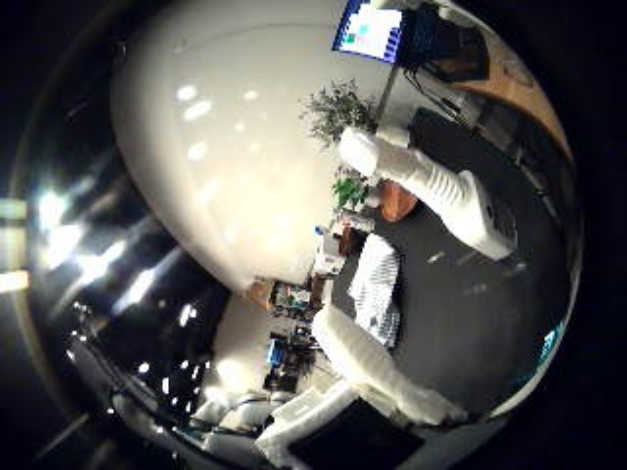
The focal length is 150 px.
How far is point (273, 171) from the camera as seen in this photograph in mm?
1027

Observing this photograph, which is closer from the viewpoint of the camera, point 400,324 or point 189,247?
point 400,324

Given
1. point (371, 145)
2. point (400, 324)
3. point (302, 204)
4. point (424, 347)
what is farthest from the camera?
point (302, 204)

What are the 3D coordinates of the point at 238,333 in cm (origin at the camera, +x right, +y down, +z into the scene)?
(-278.3, 381.0, 450.4)

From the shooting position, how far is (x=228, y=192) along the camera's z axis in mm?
1249

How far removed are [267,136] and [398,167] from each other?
3.261ft

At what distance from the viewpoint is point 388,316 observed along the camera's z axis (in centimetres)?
32.4

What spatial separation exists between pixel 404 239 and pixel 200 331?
242.72 inches

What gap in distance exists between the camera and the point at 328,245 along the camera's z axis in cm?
104.2

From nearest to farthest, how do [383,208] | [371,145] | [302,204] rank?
[371,145]
[383,208]
[302,204]

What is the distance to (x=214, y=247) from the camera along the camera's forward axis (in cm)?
271.2

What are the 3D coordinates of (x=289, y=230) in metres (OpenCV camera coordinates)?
(-0.236, -0.018, 1.477)

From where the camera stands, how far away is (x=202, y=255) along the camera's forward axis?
10.385 feet

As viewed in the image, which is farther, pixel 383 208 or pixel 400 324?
pixel 383 208

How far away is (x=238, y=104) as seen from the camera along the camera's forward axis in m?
0.688

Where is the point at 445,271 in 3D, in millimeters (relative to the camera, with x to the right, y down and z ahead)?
(273, 81, 235)

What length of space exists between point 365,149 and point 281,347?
17.132 feet

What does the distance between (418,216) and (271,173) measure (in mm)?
984

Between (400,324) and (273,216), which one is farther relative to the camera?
(273,216)

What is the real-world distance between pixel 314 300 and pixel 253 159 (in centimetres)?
156.2

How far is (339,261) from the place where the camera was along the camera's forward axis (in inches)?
38.25

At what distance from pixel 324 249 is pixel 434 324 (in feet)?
2.650

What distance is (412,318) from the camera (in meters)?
0.281
